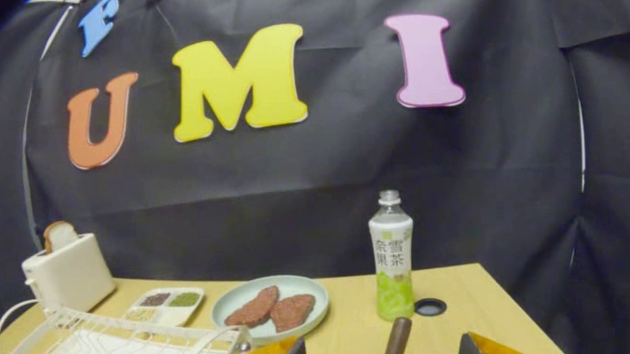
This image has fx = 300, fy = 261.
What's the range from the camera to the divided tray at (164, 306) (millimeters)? 483
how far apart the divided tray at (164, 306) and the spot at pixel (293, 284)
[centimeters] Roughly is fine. 27
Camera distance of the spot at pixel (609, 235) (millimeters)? 438
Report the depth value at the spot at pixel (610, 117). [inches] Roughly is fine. 17
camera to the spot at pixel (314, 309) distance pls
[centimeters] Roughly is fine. 44
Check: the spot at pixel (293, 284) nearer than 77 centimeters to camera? Yes
